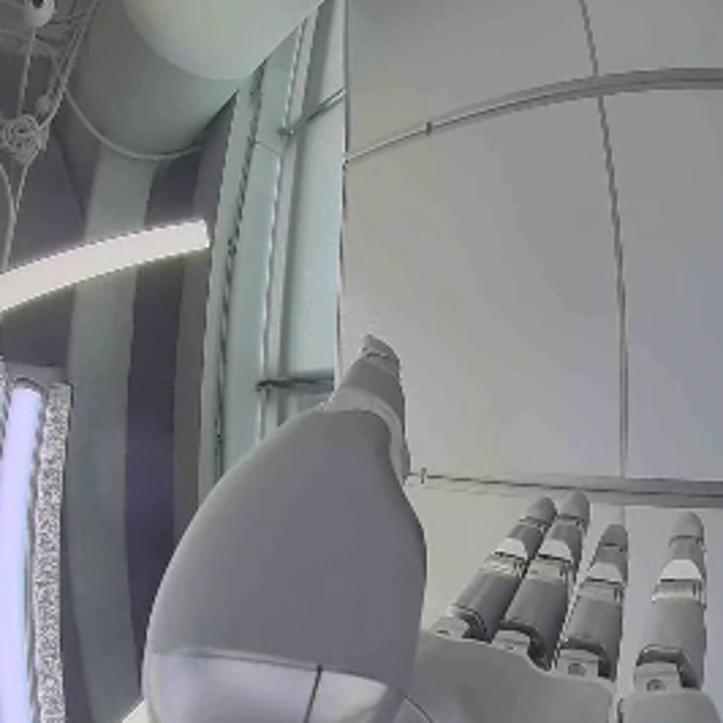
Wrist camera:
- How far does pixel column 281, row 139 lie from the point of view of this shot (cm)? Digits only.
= 198.8
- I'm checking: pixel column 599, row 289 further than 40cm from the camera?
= yes
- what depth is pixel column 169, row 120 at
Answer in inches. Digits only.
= 68.9
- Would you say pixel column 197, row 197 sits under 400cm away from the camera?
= yes
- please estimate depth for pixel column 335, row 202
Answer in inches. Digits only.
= 65.0
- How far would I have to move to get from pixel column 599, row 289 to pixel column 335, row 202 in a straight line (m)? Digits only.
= 1.182
